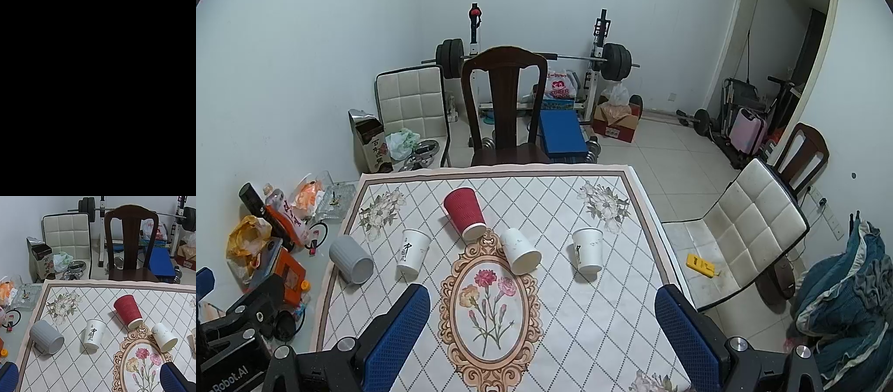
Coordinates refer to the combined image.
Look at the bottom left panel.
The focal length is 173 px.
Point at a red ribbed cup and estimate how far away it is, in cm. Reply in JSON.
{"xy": [127, 307], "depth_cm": 61.2}
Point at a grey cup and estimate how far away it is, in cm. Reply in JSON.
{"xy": [47, 337], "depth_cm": 54.5}
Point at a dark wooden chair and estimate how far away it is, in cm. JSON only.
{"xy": [130, 243], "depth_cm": 123.9}
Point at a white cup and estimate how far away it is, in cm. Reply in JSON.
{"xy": [164, 337], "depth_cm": 53.1}
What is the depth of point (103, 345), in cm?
59.9
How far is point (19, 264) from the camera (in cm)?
104.8
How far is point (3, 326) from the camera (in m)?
0.682
